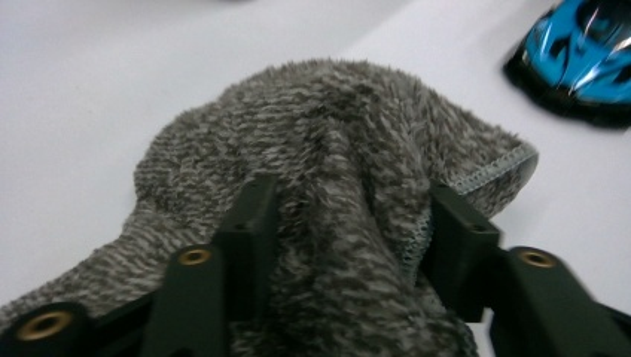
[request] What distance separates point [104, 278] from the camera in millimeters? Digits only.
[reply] 96
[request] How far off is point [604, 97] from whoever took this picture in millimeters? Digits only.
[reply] 161
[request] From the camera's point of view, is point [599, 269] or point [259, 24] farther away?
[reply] point [259, 24]
